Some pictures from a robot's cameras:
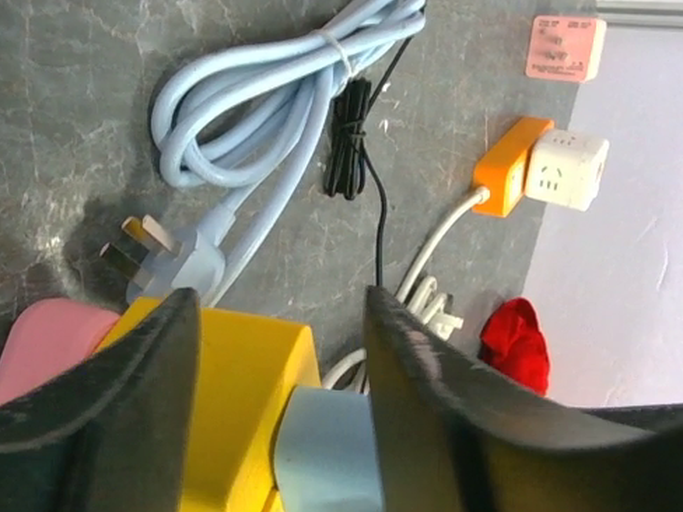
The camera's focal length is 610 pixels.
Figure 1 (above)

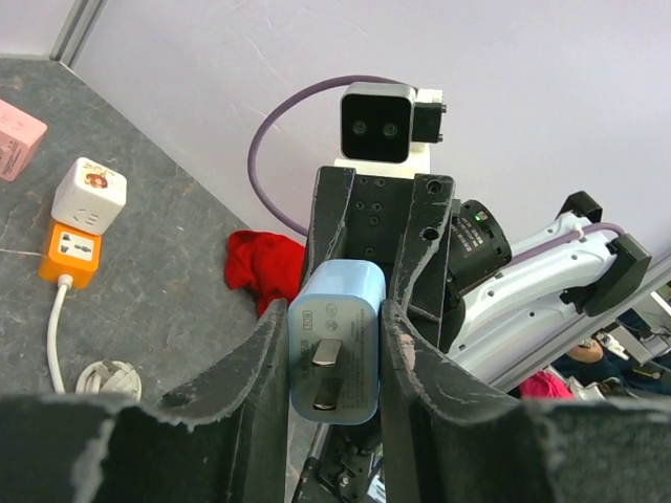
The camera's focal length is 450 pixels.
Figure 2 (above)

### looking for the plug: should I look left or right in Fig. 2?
Left

